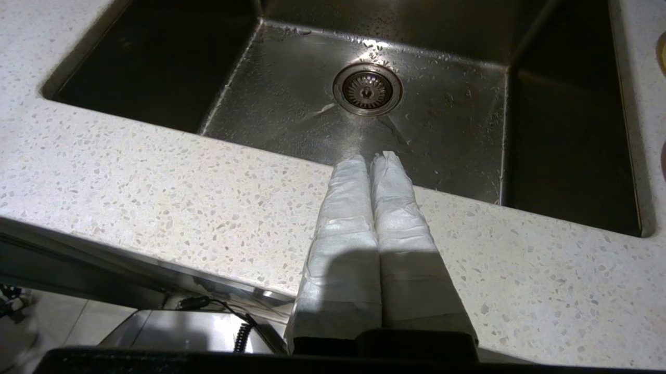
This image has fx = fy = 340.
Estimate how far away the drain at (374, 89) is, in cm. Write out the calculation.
Physical size ≈ 11.7 cm
Endpoints: (333, 89), (401, 89)
Apparent size = 401 - 333 = 68 px
Distance from the camera = focal length * physical size / apparent size = 340 * 11.7 / 68 = 58.5 cm
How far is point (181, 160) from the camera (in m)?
0.259
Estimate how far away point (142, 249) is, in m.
0.227
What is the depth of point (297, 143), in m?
0.534
